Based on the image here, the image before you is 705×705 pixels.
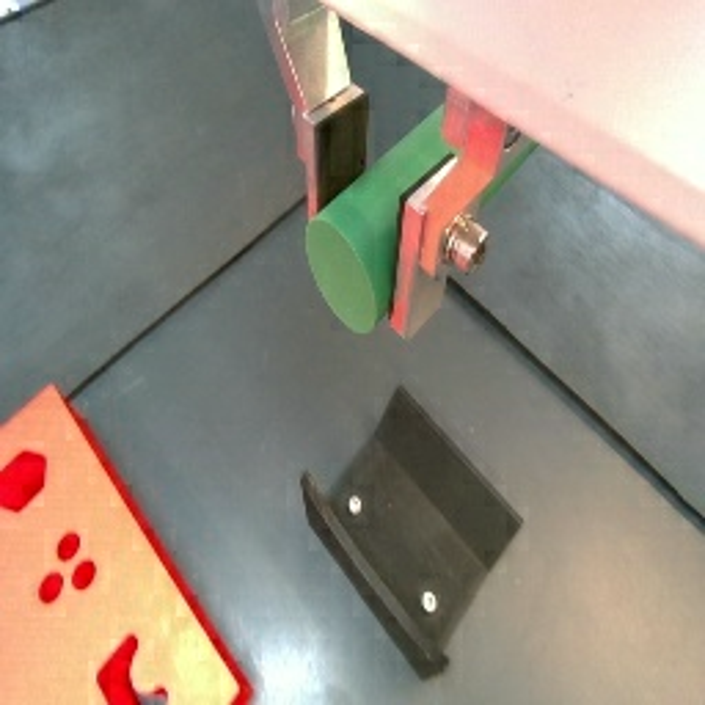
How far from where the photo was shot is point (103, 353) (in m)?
0.390

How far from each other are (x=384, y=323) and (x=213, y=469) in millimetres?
186

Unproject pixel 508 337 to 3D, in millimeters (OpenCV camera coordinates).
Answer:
(158, -13, 416)

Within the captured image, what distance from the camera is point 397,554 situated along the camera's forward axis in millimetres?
326

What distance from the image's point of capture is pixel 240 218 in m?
0.443

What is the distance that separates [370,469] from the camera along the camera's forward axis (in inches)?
13.94

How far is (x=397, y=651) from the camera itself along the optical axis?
12.06 inches

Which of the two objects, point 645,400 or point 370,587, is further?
point 645,400

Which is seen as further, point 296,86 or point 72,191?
point 72,191

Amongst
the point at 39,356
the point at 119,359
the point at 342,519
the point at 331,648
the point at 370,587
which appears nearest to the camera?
the point at 370,587

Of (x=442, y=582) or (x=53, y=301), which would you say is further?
(x=53, y=301)

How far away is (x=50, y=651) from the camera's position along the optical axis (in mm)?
260

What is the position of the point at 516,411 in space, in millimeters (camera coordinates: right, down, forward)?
(154, 38, 384)

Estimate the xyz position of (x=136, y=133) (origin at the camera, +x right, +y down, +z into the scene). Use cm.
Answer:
(-18.8, -15.0, 38.6)

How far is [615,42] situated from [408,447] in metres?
0.302

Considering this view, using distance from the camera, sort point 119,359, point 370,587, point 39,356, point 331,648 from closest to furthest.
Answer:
point 370,587 → point 331,648 → point 39,356 → point 119,359

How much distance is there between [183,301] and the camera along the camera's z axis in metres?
0.428

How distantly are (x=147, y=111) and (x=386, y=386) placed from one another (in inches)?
11.31

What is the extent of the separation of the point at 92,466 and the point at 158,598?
0.301 feet

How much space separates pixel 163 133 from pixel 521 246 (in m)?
0.341

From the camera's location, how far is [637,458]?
1.199 ft

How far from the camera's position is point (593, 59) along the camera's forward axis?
6.3 cm

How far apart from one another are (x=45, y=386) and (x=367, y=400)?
0.280 m
